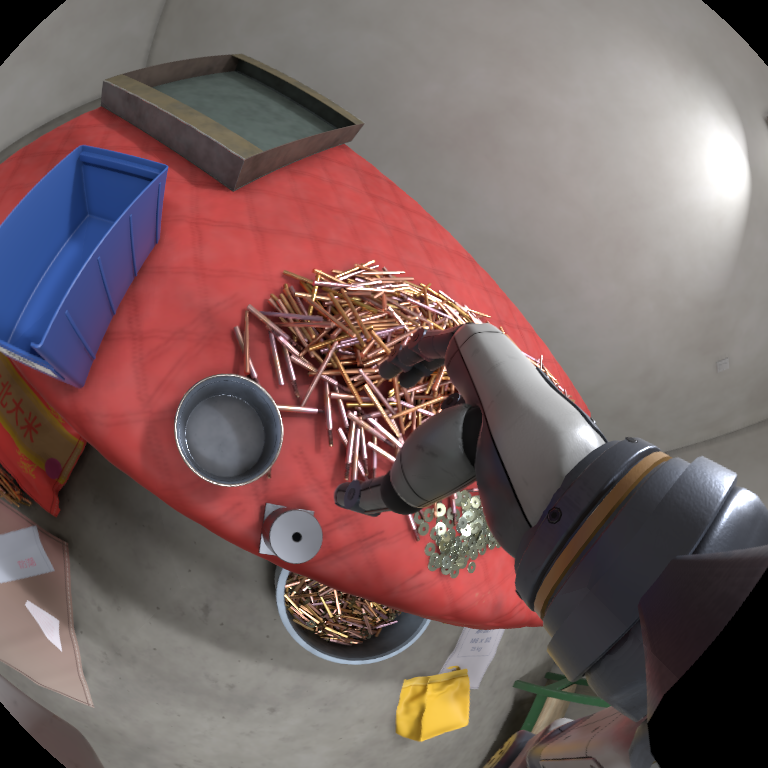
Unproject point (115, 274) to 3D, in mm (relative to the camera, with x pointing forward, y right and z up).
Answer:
(211, -283, 115)

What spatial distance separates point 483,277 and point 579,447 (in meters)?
0.799

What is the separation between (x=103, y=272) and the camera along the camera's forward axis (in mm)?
181

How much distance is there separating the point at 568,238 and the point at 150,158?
1294 mm

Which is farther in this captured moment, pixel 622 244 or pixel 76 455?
pixel 622 244

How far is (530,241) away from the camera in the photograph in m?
1.005

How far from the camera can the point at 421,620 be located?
68.2cm

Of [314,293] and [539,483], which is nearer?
[539,483]

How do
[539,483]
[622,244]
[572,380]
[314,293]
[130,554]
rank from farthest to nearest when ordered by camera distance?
[572,380] > [622,244] > [130,554] > [314,293] > [539,483]

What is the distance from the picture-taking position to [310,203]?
0.479 meters

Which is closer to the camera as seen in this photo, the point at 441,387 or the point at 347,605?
the point at 441,387

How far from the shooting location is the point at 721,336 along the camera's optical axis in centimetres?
77.8

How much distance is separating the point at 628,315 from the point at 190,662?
1.994m

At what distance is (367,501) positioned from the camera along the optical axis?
13.8cm

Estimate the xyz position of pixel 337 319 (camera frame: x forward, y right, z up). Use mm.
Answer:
(376, -60, 83)

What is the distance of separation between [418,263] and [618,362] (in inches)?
51.64

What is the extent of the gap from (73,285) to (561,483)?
320mm

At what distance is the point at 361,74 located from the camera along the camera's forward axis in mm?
669

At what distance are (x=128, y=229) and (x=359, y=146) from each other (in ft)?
3.555

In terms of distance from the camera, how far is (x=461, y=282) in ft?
2.240

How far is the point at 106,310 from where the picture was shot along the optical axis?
0.723 feet

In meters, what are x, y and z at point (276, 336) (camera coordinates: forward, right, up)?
(0.356, -0.134, 0.059)

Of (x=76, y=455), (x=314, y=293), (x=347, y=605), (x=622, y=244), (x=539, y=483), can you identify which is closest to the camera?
(x=539, y=483)
